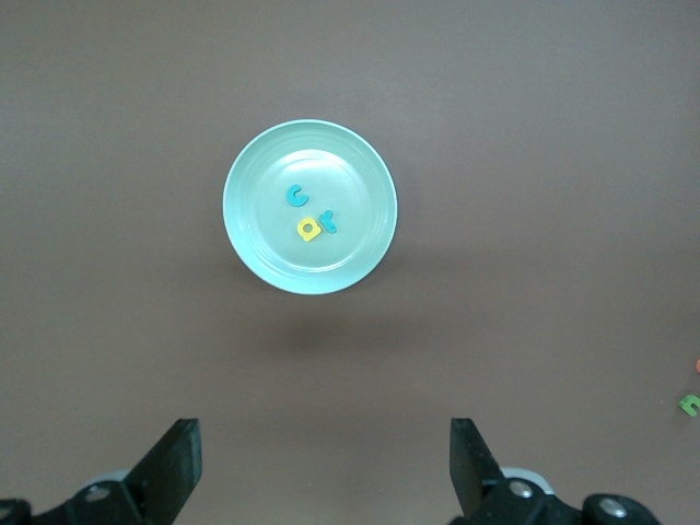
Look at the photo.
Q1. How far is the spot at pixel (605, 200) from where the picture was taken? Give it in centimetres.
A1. About 50.0 cm from the camera.

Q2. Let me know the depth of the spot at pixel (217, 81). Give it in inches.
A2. It's about 18.7 in away.

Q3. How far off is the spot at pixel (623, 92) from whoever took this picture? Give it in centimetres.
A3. It's 47.6 cm away.

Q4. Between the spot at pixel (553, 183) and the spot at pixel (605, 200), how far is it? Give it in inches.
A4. ~2.6 in

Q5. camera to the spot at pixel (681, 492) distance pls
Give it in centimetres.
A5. I'd estimate 58.2 cm.

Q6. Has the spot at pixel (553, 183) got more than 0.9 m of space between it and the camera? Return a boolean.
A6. false

